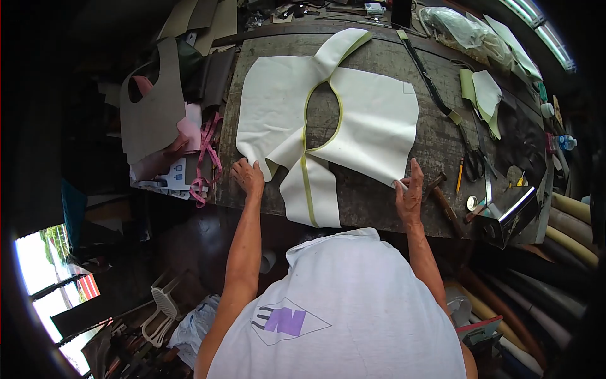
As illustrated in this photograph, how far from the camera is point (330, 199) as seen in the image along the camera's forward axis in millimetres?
567

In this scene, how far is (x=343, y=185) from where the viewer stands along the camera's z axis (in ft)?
1.867

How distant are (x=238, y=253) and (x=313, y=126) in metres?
0.411

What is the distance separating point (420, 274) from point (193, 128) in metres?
0.856

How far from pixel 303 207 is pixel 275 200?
0.307ft

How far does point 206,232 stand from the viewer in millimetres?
1591

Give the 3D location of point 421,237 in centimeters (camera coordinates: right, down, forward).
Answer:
(27.6, 9.5, 41.4)

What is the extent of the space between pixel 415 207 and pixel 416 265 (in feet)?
0.470

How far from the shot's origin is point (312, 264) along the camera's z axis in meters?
0.345

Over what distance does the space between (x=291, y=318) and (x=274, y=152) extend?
0.413m

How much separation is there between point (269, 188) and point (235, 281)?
33.6cm

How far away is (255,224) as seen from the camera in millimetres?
469

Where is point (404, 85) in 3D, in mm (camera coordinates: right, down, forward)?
(305, -366, 487)

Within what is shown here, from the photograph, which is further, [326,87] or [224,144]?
[224,144]

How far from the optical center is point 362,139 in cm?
52.1

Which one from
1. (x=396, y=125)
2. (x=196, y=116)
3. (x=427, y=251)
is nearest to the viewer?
(x=427, y=251)

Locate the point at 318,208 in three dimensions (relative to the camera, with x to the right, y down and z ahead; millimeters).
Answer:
(27, 26, 576)

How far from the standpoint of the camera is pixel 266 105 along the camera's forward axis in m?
0.561

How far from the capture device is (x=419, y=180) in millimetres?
421

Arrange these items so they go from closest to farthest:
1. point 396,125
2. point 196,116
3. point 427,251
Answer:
point 427,251, point 396,125, point 196,116

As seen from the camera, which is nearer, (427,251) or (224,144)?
(427,251)

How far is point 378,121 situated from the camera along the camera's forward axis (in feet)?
1.691
